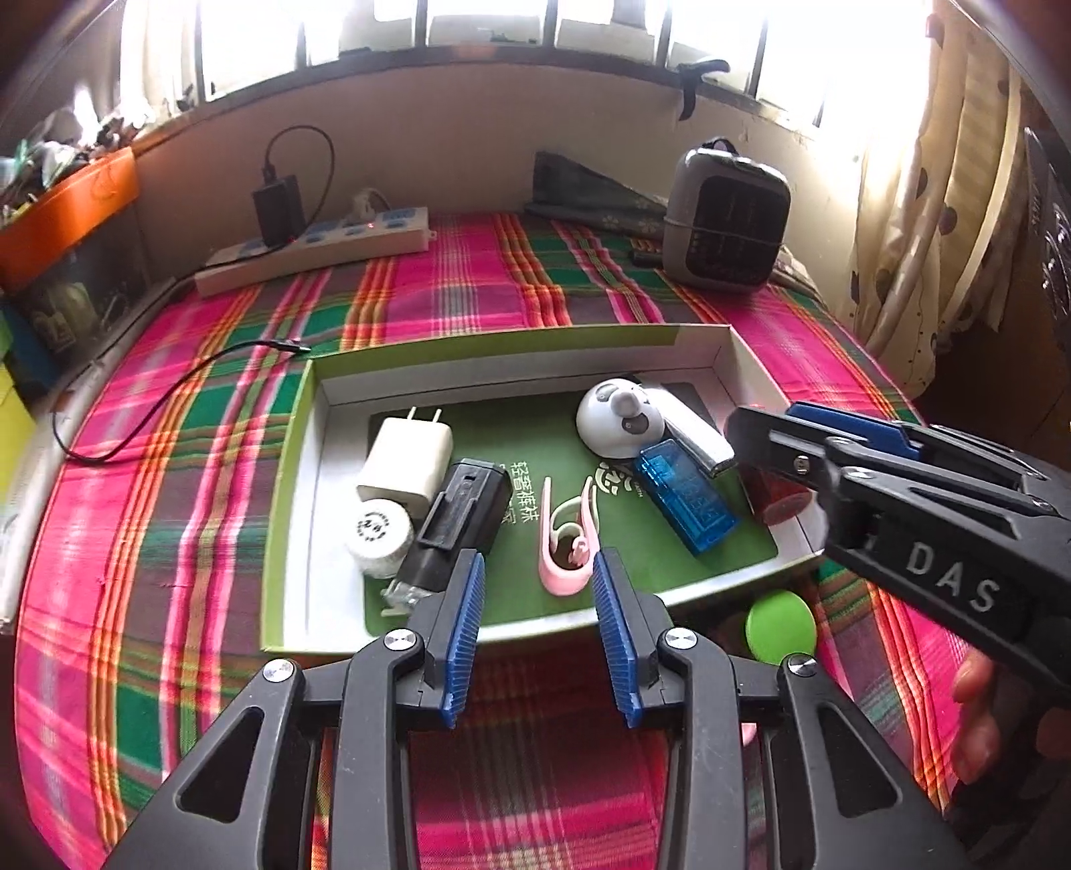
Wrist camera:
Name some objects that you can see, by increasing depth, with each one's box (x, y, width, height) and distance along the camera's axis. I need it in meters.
1. green round lid: [745, 590, 72, 75]; 0.121 m
2. pink plastic clip: [538, 476, 62, 120]; 0.142 m
3. white round bottle cap: [347, 499, 67, 81]; 0.144 m
4. black plastic device: [396, 458, 117, 134]; 0.151 m
5. white power adapter: [357, 407, 96, 113]; 0.164 m
6. blue transparent plastic box: [635, 440, 103, 115]; 0.170 m
7. white spherical device: [576, 378, 89, 82]; 0.191 m
8. green cardboard box: [262, 325, 563, 330]; 0.218 m
9. gray portable heater: [663, 138, 128, 154]; 0.283 m
10. black plastic device: [252, 175, 55, 73]; 0.284 m
11. white power strip: [194, 207, 240, 91]; 0.327 m

